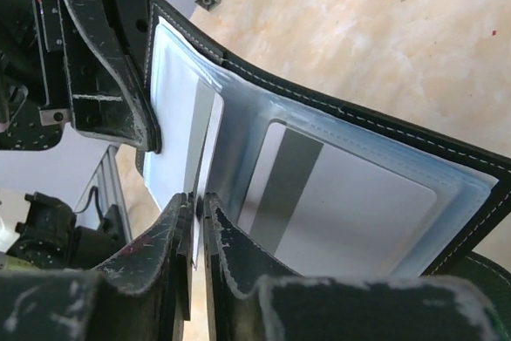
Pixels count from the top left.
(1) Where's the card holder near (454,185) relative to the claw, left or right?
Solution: Should be right.
